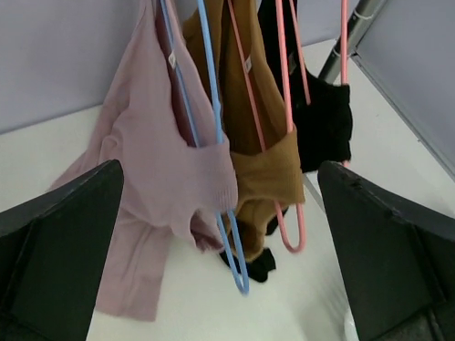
Relative to the gripper, how far over to the left or right is the ribbed fabric at pixel column 268, row 175?
=> 32 mm right.
For this image, determine the depth of the ribbed fabric at pixel column 268, row 175.
=> 270 mm.
